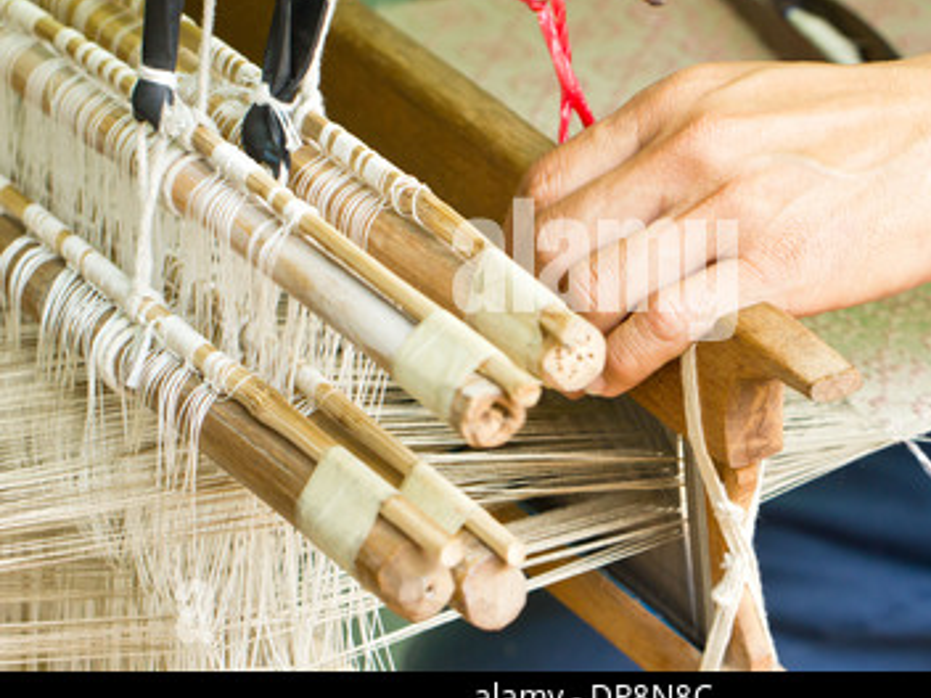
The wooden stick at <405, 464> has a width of 8 mm.
